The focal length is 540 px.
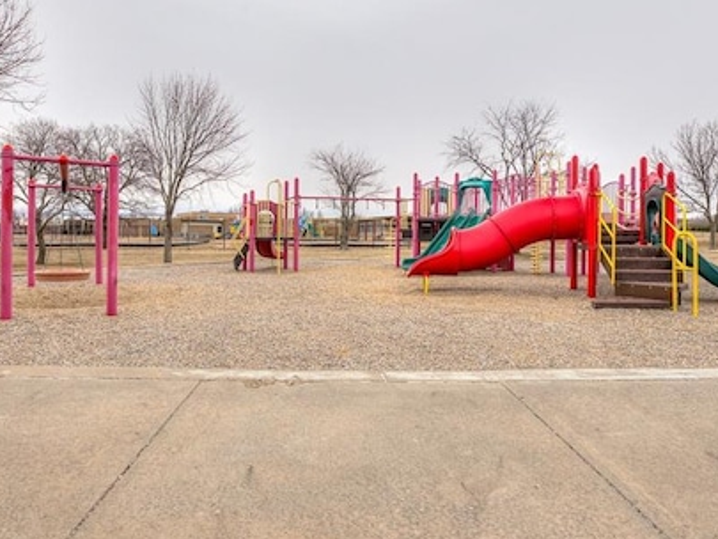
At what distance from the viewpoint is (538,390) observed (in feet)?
15.8

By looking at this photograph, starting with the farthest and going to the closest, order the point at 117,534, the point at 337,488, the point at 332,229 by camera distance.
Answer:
1. the point at 332,229
2. the point at 337,488
3. the point at 117,534

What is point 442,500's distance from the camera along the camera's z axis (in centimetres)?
285

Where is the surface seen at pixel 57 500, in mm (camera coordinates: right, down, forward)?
(-1523, 1163, 2772)

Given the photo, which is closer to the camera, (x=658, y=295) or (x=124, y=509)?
(x=124, y=509)

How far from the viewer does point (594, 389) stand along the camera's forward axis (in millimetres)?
4898

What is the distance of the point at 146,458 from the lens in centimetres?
328

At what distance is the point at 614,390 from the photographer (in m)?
4.86

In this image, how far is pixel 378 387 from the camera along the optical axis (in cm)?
488

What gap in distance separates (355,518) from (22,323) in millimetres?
7192

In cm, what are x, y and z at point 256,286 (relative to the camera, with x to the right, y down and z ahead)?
(-261, 41, 1371)

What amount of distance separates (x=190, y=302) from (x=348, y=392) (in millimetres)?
6584

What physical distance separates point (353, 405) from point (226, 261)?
22.1 metres

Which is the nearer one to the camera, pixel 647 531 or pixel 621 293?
pixel 647 531

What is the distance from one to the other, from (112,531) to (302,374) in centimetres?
282

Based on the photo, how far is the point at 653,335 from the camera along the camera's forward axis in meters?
7.53

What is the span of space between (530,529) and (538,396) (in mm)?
2168

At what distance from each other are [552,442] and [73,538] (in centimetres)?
279

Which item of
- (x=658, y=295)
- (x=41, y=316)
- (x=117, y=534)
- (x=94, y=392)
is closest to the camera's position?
(x=117, y=534)

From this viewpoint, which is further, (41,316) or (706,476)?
(41,316)

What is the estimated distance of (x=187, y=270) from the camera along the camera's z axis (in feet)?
62.2

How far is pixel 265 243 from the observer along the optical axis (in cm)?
2003

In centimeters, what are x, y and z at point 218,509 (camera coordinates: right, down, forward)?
(-69, 117, 271)
